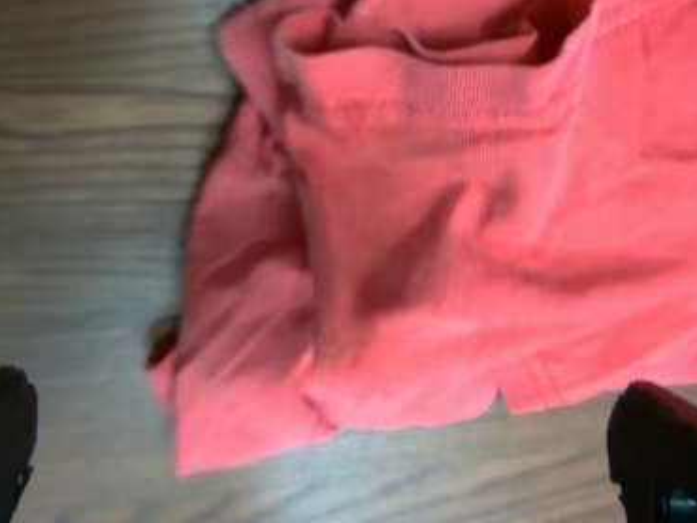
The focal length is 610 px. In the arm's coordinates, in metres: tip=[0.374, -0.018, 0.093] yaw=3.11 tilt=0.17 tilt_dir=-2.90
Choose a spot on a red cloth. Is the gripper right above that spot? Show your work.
Red cloth: pixel (566, 63)
Where the gripper would land: (273, 174)
Offset right in the picture ≈ 0.080 m
Offset up in the picture ≈ 0.035 m
Picture right, in the arm's axes = (cos(yaw), sin(yaw)) = (cos(3.11), sin(3.11)) = (-1.000, 0.032)
Picture up, in the arm's axes = (-sin(yaw), cos(yaw)) = (-0.032, -1.000)
Move = offset right · picture right + offset up · picture up = 0.080 · (-1.000, 0.032) + 0.035 · (-0.032, -1.000) = (-0.081, -0.032) m
Target = tip + move = (0.374, -0.018) + (-0.081, -0.032) = (0.293, -0.050) m
Length of the move = √((-0.081)² + (-0.032)²) = 0.087 m
Lined up (within 0.02 m)? 0.087 ≥ 0.02, so no
